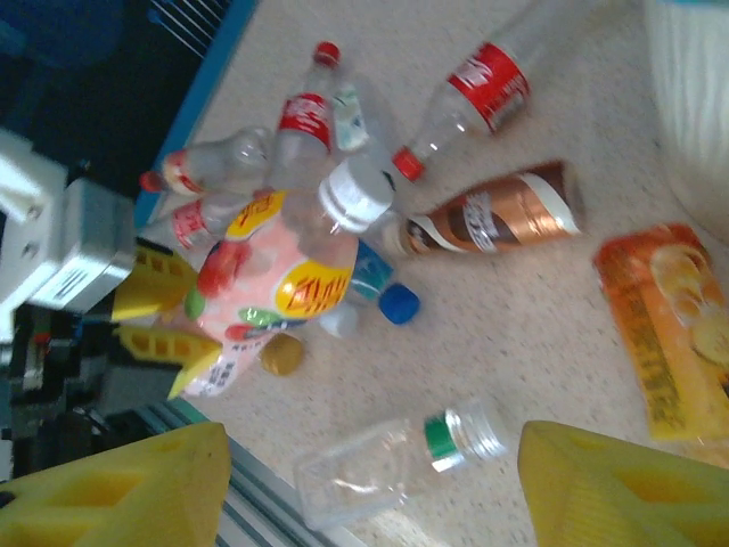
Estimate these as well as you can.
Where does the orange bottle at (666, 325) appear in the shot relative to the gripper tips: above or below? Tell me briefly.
The orange bottle at (666, 325) appears above the gripper tips in the shot.

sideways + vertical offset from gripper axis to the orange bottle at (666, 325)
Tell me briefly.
Go 0.167 m to the right and 0.061 m down.

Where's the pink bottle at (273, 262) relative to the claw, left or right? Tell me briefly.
Left, I think.

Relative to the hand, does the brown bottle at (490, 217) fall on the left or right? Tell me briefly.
I'm going with right.

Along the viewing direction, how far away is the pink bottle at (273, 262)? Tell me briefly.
The pink bottle at (273, 262) sits about 0.211 m away.

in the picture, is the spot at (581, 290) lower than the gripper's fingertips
No.

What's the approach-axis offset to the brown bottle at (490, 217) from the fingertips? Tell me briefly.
Estimated 0.248 m.

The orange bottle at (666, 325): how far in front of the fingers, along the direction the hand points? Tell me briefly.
0.143 m ahead.

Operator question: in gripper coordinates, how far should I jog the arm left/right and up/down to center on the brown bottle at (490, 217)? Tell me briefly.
Shift 0.089 m to the right and 0.033 m down.

